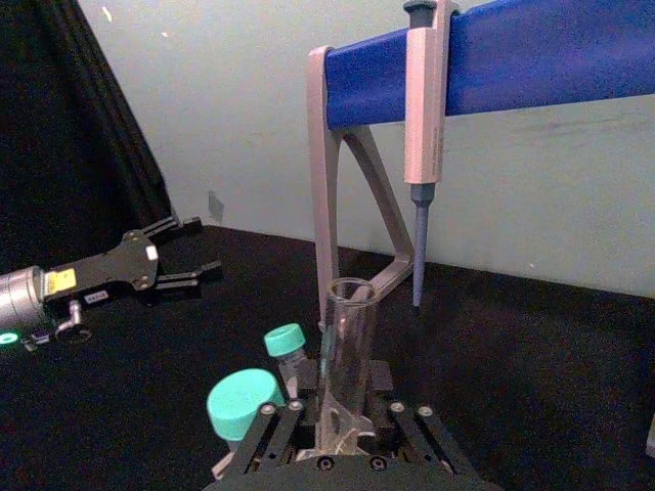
Q1. What's the depth of the spot at column 82, row 84 in this frame in cm? A rough figure will do. Spell it out.
A1. eighty-four centimetres

Q2. how far the spot at column 213, row 41 from the tube at column 348, row 348
Answer in cm. A rough figure will do. Spell it out.
A2. sixty-two centimetres

Q3. What's the range from the camera to the tube at column 348, row 348 in cm? A rough figure will do. Spell it out.
A3. thirteen centimetres

Q4. I'd like to know which is nearer the camera: the spot at column 34, row 89 or the spot at column 582, row 221.
A4. the spot at column 582, row 221

